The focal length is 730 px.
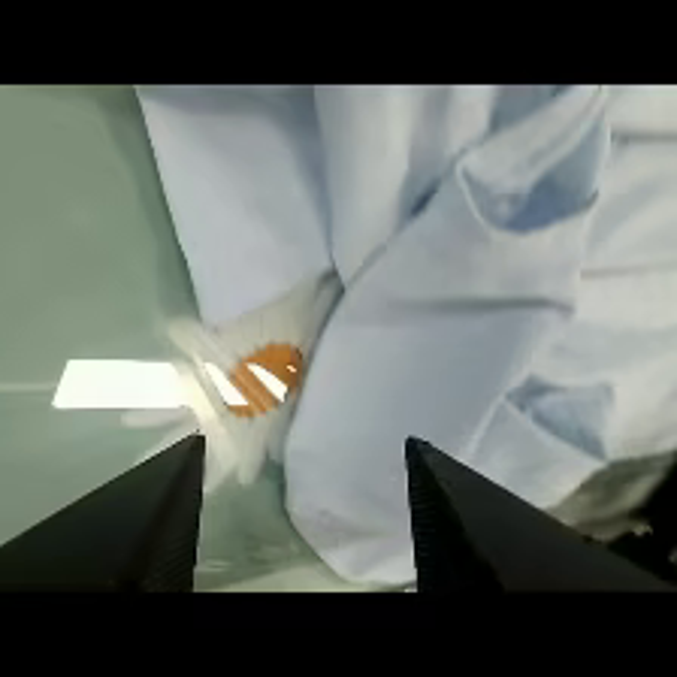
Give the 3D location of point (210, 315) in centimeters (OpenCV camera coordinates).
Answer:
(-3.9, -1.3, 27.2)

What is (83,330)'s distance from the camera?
244 mm

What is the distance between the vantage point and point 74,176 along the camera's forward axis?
21.8 centimetres

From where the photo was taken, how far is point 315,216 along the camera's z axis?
277mm

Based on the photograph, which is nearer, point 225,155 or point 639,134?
point 225,155

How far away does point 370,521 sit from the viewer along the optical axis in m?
0.391

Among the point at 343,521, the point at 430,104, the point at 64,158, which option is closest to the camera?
the point at 64,158

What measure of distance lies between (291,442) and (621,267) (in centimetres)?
23.0

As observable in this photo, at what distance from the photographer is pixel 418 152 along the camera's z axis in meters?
0.291

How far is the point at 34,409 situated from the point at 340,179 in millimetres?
138

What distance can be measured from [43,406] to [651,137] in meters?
0.322

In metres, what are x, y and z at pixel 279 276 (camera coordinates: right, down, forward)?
(-0.014, -0.029, 0.281)

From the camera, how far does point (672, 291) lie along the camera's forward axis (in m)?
0.472

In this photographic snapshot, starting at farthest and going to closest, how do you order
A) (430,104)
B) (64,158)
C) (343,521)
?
(343,521), (430,104), (64,158)

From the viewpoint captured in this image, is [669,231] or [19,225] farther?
[669,231]

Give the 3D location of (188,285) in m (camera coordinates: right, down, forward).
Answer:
(-0.045, -0.023, 0.260)

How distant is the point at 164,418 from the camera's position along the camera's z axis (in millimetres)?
284

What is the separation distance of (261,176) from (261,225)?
0.72 inches

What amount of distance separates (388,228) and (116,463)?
0.145 metres

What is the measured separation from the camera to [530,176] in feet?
1.105

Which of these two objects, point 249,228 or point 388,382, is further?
point 388,382

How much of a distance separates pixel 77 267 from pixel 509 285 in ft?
0.728

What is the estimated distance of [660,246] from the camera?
1.438 feet
